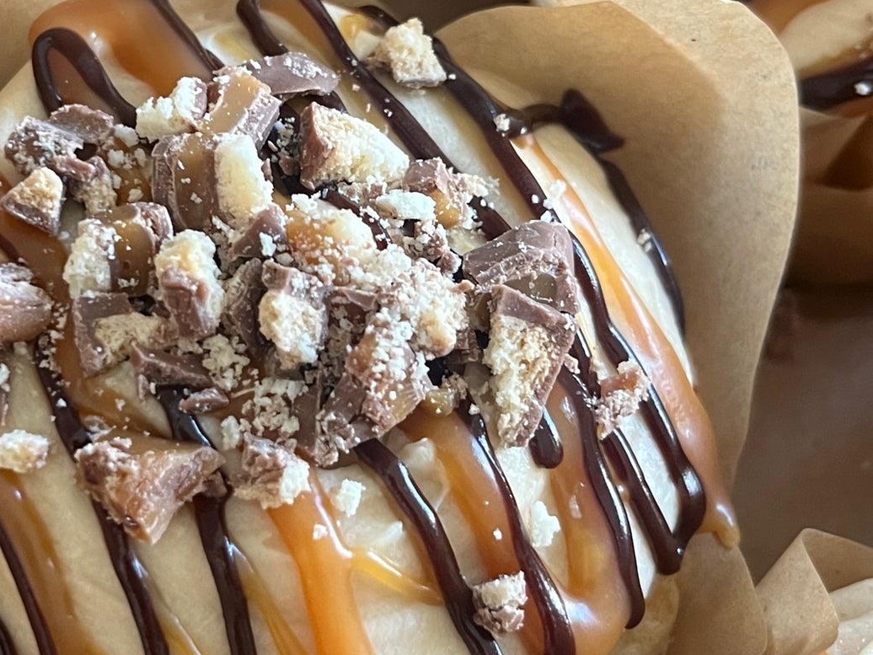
- Find which of the chocolate chunk piece at (x=522, y=359) and the brown parchment cupcake liner at (x=675, y=169) lies farther from the camera.
- The brown parchment cupcake liner
- Work out how far the cupcake at (x=282, y=416) is from the camera's viewpoint. Answer in mm.
- 172 mm
- distance from the chocolate chunk piece at (x=522, y=359) to the cupcake at (x=282, y=416)? Answer in mm.
- 20 mm
